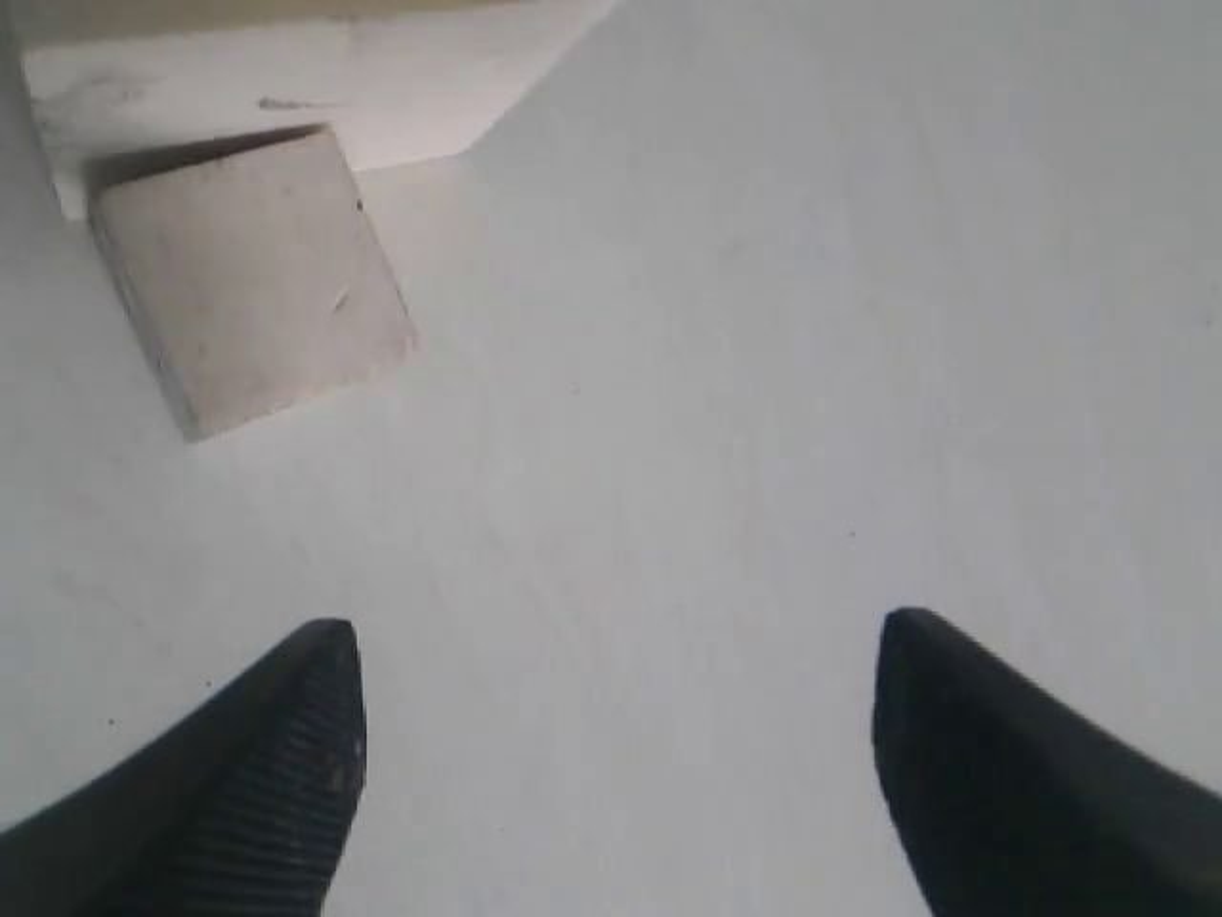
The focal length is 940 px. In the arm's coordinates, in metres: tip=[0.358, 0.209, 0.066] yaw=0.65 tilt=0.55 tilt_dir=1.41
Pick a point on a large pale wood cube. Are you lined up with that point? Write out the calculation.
Large pale wood cube: pixel (409, 77)
Going straight down, the gripper lands at: (433, 577)
Offset right in the picture ≈ -0.020 m
Offset up in the picture ≈ 0.087 m
Picture right, in the arm's axes = (cos(yaw), sin(yaw)) = (cos(0.65), sin(0.65)) = (0.796, 0.605)
Picture up, in the arm's axes = (-sin(yaw), cos(yaw)) = (-0.605, 0.796)
Move = offset right × picture right + offset up × picture up = -0.020 × (0.796, 0.605) + 0.087 × (-0.605, 0.796) = (-0.069, 0.057) m
Target = tip + move = (0.358, 0.209) + (-0.069, 0.057) = (0.289, 0.266) m
Distance to move = √((-0.069)² + 0.057²) = 0.089 m
Lined up (within 0.02 m)? 0.089 ≥ 0.02, so no
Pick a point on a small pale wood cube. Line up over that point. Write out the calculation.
Small pale wood cube: pixel (249, 262)
Going straight down, the gripper lands at: (433, 577)
Offset right in the picture ≈ -0.041 m
Offset up in the picture ≈ 0.058 m
Picture right, in the arm's axes = (cos(yaw), sin(yaw)) = (cos(0.65), sin(0.65)) = (0.796, 0.605)
Picture up, in the arm's axes = (-sin(yaw), cos(yaw)) = (-0.605, 0.796)
Move = offset right × picture right + offset up × picture up = -0.041 × (0.796, 0.605) + 0.058 × (-0.605, 0.796) = (-0.068, 0.021) m
Target = tip + move = (0.358, 0.209) + (-0.068, 0.021) = (0.290, 0.230) m
Distance to move = √((-0.068)² + 0.021²) = 0.071 m
Already lined up (within 0.02 m)? 0.071 ≥ 0.02, so no
